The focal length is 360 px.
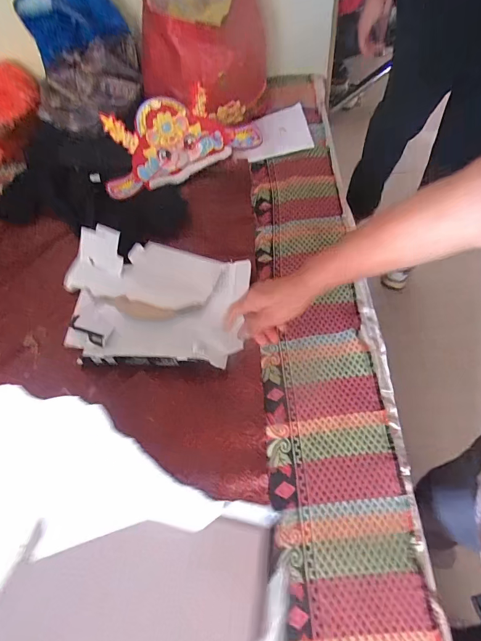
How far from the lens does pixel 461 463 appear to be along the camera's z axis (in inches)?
23.70

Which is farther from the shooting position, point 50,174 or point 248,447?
point 50,174

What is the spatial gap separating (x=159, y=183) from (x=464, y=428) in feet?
3.886

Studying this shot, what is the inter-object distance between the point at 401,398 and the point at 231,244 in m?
0.807

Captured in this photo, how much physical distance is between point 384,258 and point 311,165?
26.99 inches

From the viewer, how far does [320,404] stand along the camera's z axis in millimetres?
673

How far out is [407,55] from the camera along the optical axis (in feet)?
3.369

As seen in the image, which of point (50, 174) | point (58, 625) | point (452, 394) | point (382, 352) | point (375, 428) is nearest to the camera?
point (58, 625)

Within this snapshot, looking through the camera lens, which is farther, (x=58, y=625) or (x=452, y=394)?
(x=452, y=394)

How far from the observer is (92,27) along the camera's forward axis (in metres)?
0.919

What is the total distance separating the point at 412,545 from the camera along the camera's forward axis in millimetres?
555

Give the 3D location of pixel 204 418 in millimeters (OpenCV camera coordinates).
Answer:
(-68, 186, 689)

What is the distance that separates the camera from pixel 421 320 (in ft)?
4.098

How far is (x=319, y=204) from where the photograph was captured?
0.914 m

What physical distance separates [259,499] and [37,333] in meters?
0.572

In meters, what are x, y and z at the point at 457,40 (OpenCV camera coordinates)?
(0.625, -0.806, 1.046)

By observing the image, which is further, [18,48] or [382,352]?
[18,48]

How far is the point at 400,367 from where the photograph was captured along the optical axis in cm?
125.3

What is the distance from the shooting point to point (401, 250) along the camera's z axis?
373 millimetres

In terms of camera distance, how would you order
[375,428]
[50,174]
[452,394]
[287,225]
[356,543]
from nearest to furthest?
1. [356,543]
2. [375,428]
3. [287,225]
4. [50,174]
5. [452,394]

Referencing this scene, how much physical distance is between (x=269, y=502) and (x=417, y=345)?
2.890 feet

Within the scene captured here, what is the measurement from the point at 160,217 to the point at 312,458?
799 millimetres

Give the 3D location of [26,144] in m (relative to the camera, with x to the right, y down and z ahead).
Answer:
(-0.614, -0.505, 1.044)
